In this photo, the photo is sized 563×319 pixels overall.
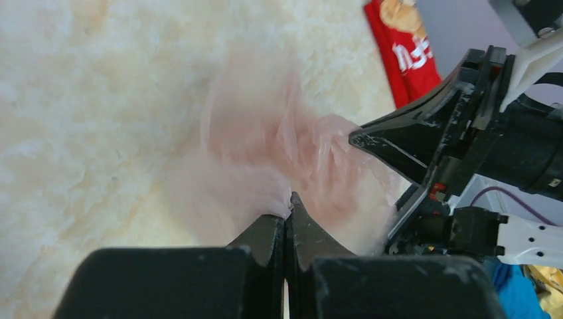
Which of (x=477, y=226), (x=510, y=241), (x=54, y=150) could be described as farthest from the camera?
(x=477, y=226)

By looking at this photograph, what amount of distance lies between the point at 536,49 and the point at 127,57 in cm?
35.7

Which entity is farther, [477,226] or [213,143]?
[477,226]

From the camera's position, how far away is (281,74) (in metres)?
0.421

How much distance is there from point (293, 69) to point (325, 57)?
2.77 inches

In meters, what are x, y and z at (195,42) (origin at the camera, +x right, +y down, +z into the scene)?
(-0.114, -0.147, 0.359)

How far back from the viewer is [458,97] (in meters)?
0.181

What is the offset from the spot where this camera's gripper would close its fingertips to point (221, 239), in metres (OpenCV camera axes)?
(-0.082, 0.082, 0.213)

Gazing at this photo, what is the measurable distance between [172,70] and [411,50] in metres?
0.437

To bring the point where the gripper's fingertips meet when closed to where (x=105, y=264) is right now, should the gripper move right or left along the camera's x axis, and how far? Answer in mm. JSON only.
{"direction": "left", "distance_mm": 22}

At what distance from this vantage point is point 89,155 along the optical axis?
0.972ft

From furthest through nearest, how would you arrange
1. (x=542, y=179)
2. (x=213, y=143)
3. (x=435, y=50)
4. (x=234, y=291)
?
1. (x=435, y=50)
2. (x=213, y=143)
3. (x=542, y=179)
4. (x=234, y=291)

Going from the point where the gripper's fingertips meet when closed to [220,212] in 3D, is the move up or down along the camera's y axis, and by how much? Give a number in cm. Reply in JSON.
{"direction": "down", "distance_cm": 4.8}

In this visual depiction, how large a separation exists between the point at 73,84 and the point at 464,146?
361 millimetres

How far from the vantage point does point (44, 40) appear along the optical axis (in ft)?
0.924

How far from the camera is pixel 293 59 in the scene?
43.5 centimetres

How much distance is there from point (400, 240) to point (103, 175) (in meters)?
0.477

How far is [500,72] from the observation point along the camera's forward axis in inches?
6.83

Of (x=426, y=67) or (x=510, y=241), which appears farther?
(x=426, y=67)

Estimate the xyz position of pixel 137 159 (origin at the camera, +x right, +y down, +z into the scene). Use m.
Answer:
(-0.166, 0.000, 0.319)

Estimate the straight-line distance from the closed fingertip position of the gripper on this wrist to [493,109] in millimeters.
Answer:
130

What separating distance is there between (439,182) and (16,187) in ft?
1.218

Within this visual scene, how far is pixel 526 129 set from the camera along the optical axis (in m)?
0.177

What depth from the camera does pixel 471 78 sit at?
0.173 metres

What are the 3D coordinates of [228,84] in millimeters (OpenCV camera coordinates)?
(-75, -98, 376)

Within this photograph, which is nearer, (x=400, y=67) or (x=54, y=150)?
(x=54, y=150)

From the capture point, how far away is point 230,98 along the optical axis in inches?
14.68
